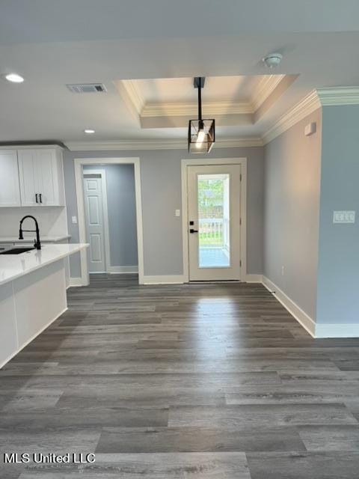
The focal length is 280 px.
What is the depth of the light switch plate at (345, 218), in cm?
289.3
